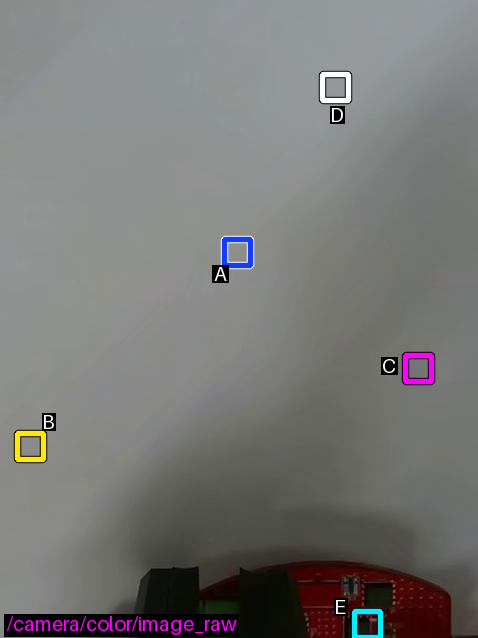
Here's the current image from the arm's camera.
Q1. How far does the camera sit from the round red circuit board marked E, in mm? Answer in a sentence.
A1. The estimated depth of the round red circuit board marked E from the camera is 108 millimetres.

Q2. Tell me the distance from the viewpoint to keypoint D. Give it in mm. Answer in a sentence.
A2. The camera is separated from keypoint D by 107 millimetres.

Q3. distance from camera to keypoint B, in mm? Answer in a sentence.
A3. The depth of keypoint B is 105 millimetres.

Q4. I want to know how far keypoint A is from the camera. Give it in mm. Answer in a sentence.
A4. Along the camera's viewing axis, keypoint A is 107 millimetres out.

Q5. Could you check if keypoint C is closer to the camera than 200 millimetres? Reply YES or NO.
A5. YES

